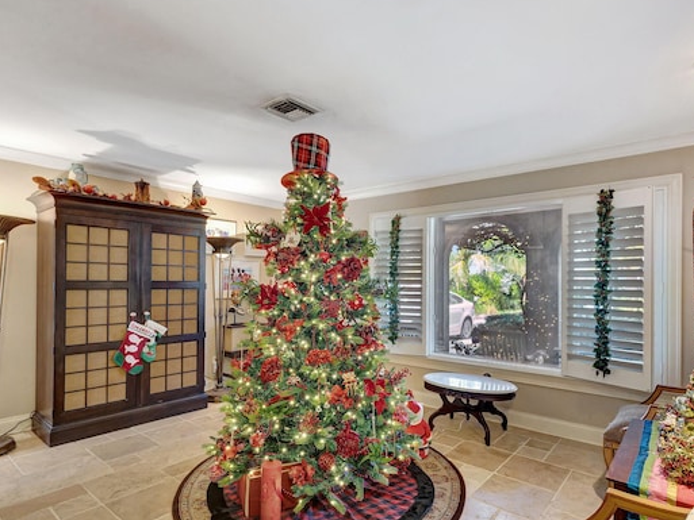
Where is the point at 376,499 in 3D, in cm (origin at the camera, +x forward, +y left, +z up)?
(246, -19, -151)

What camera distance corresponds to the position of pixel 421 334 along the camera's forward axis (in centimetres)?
447

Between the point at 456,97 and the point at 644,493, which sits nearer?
the point at 644,493

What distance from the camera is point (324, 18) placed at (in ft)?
5.81

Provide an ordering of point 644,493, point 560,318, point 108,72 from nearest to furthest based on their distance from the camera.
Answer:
point 644,493 < point 108,72 < point 560,318

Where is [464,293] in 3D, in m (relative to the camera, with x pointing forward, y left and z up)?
(4.40, -1.33, -0.38)

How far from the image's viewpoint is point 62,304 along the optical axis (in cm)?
351

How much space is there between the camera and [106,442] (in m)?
3.48

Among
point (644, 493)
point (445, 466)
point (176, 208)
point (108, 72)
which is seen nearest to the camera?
point (644, 493)

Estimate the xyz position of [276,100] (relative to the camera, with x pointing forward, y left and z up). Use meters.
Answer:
(2.54, 0.43, 1.00)

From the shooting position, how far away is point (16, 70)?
230 centimetres

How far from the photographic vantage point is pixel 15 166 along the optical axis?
3738mm

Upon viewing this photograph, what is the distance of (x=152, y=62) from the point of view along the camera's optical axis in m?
2.17

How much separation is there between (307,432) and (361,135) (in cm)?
218

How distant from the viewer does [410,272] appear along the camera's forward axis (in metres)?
4.56

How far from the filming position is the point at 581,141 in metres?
3.12

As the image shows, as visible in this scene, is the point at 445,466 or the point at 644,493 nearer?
the point at 644,493

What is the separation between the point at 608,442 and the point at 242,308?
413 centimetres

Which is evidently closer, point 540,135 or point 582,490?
point 582,490

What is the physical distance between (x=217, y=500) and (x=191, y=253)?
2594 millimetres

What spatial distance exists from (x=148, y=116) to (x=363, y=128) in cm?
151

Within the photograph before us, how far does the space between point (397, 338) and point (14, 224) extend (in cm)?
370

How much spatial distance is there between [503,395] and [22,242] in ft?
14.6
